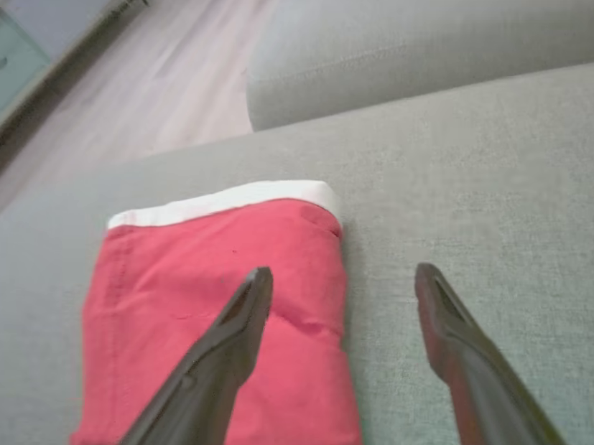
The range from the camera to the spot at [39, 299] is 34.4 centimetres.
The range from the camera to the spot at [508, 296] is 16.0 centimetres.
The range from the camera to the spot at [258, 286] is 9.9 centimetres.
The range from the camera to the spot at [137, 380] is 18.1 centimetres.
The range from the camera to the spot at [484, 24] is 38.9 centimetres.
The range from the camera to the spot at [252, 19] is 171.8 centimetres.
